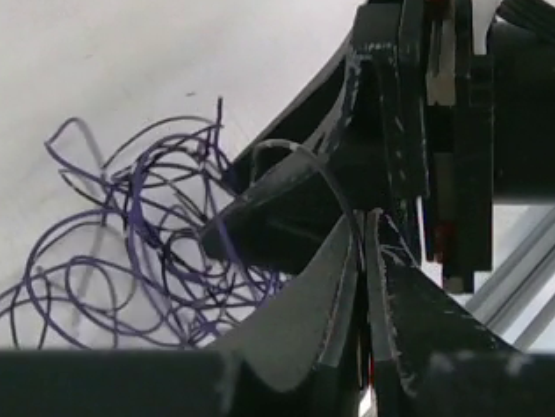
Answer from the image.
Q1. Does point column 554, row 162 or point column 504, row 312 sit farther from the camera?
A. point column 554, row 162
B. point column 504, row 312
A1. B

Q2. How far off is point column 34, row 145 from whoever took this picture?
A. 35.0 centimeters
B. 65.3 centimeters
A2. A

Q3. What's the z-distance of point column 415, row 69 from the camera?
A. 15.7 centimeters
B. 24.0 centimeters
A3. A

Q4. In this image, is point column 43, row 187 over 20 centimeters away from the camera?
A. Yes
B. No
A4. A

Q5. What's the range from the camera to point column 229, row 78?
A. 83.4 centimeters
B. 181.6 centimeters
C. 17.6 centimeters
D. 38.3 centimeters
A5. D

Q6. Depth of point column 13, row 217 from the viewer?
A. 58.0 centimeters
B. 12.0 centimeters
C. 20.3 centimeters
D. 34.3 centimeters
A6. D

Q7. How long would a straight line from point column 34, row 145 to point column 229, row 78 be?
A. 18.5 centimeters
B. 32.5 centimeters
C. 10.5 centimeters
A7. C

